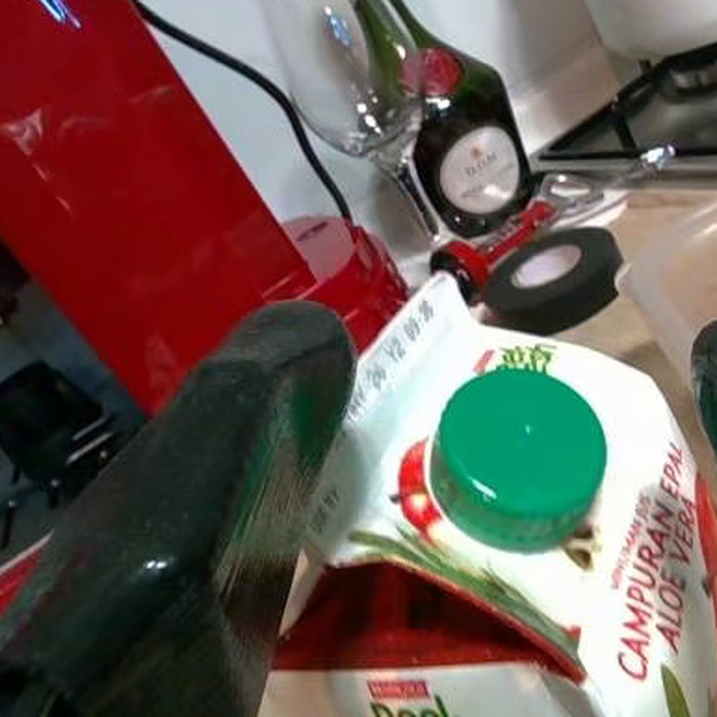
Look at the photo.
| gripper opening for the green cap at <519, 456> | 1.0 inches |
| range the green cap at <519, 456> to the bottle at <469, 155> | 15.1 inches |
